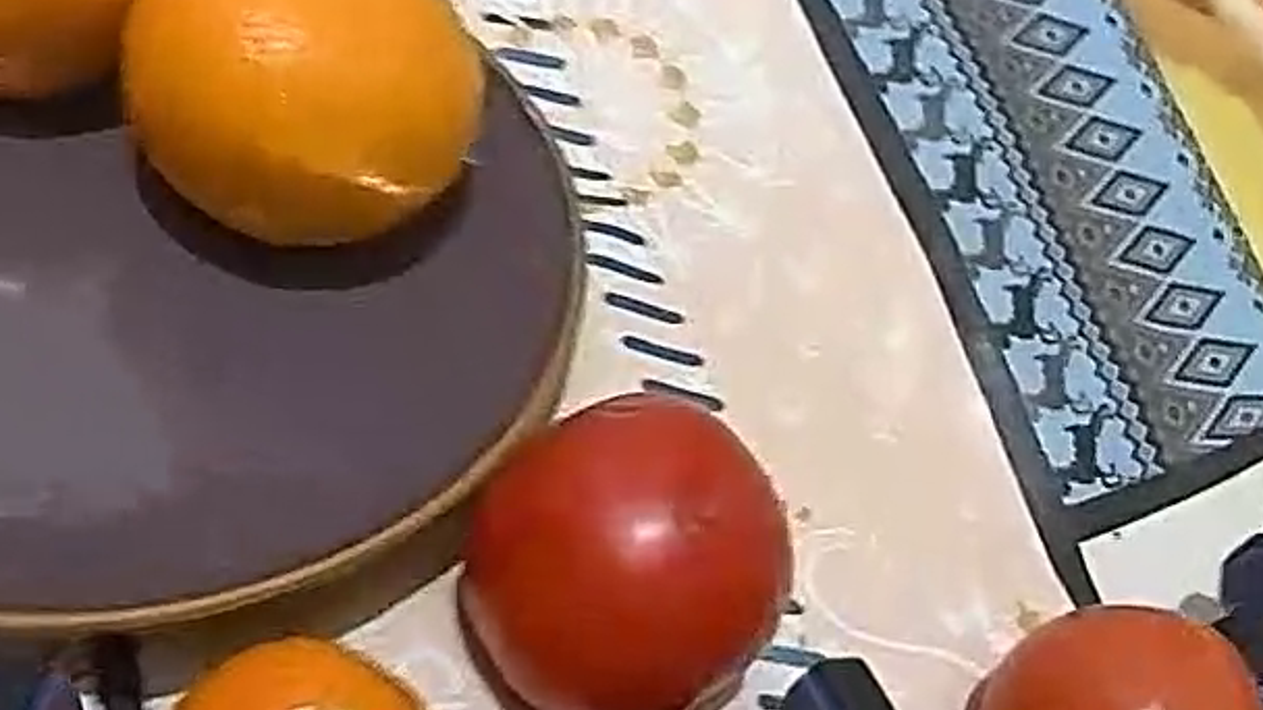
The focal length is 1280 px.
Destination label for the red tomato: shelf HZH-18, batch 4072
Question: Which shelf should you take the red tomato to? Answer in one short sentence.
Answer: The red tomato should go to shelf HZH-18.

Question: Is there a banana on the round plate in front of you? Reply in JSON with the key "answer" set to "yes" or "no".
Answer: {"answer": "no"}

Question: Can you tell whether the big tomato at pixel x=626, y=563 is broader than 0.88 inches? (Y/N)
Answer: Y

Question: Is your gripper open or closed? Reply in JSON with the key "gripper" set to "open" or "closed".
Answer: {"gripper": "open"}

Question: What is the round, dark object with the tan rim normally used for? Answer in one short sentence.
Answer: It is a plate, normally used for holding or serving food.

